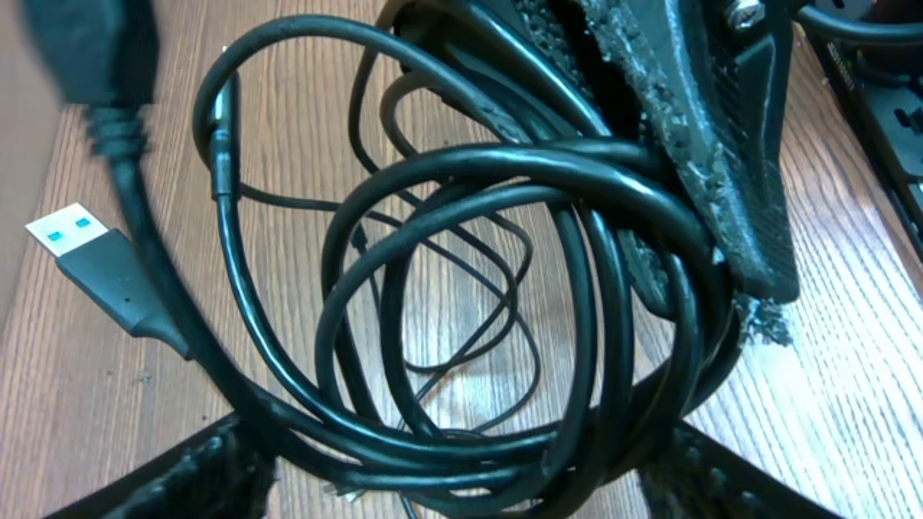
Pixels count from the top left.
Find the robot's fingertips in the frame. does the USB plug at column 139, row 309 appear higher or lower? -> higher
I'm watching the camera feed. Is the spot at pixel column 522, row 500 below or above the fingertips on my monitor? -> below
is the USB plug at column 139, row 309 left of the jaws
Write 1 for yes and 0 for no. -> 1
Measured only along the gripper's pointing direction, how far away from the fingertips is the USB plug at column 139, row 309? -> 21 millimetres
